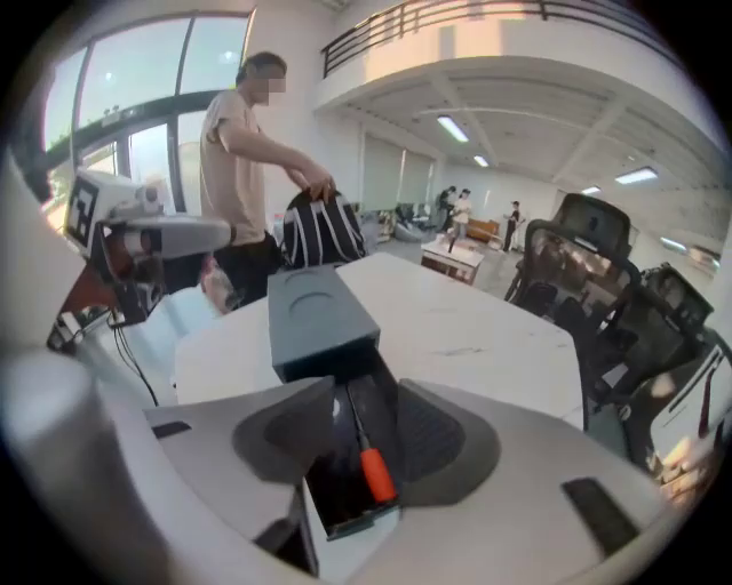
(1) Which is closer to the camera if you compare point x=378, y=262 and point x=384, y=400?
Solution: point x=384, y=400
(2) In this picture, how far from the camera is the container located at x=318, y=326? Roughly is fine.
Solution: 0.26 meters
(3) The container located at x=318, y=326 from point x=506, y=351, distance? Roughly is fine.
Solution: 0.39 meters
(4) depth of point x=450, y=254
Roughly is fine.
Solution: 1.70 meters
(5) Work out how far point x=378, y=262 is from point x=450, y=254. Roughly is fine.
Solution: 1.39 meters
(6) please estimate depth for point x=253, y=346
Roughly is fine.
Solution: 0.31 meters
